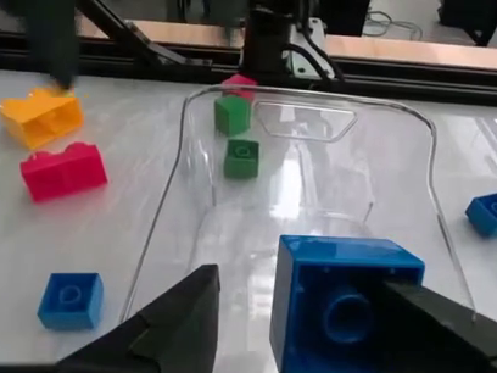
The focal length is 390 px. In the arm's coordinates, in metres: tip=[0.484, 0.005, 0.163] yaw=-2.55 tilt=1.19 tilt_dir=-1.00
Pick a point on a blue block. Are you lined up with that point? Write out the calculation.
Blue block: pixel (331, 268)
Going straight down, the gripper lands at: (289, 287)
Gap right in the image ≈ 0.007 m
Gap up in the image ≈ -0.009 m, after correcting for the viewing angle (in raw pixels, the point is above the landing spot)
Image right, in the arm's axes = (cos(yaw), sin(yaw)) = (cos(-2.55), sin(-2.55)) = (-0.830, -0.558)
Image up, in the arm's axes = (-sin(yaw), cos(yaw)) = (0.558, -0.830)
Move = gap right × image right + gap up × image up = 0.007 × (-0.830, -0.558) + (-0.009) × (0.558, -0.830) = (-0.011, 0.004) m
Target = tip + move = (0.484, 0.005) + (-0.011, 0.004) = (0.473, 0.009) m
Length of the move = √((-0.011)² + 0.004²) = 0.012 m
Lined up (within 0.02 m)? 0.012 < 0.02, so yes
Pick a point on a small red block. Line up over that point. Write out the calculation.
Small red block: pixel (67, 172)
Going straight down, the gripper lands at: (289, 287)
Gap right in the image ≈ -0.163 m
Gap up in the image ≈ 0.207 m
Image right, in the arm's axes = (cos(yaw), sin(yaw)) = (cos(-2.55), sin(-2.55)) = (-0.830, -0.558)
Image up, in the arm's axes = (-sin(yaw), cos(yaw)) = (0.558, -0.830)
Move = gap right × image right + gap up × image up = -0.163 × (-0.830, -0.558) + 0.207 × (0.558, -0.830) = (0.251, -0.081) m
Target = tip + move = (0.484, 0.005) + (0.251, -0.081) = (0.735, -0.076) m
Length of the move = √(0.251² + (-0.081)²) = 0.264 m
Already lined up (within 0.02 m)? 0.264 ≥ 0.02, so no
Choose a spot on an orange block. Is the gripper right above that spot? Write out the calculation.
Orange block: pixel (43, 116)
Going straight down, the gripper lands at: (289, 287)
Gap right in the image ≈ -0.213 m
Gap up in the image ≈ 0.286 m
Image right, in the arm's axes = (cos(yaw), sin(yaw)) = (cos(-2.55), sin(-2.55)) = (-0.830, -0.558)
Image up, in the arm's axes = (-sin(yaw), cos(yaw)) = (0.558, -0.830)
Move = gap right × image right + gap up × image up = -0.213 × (-0.830, -0.558) + 0.286 × (0.558, -0.830) = (0.336, -0.119) m
Target = tip + move = (0.484, 0.005) + (0.336, -0.119) = (0.820, -0.114) m
Length of the move = √(0.336² + (-0.119)²) = 0.356 m
Lined up (within 0.02 m)? 0.356 ≥ 0.02, so no
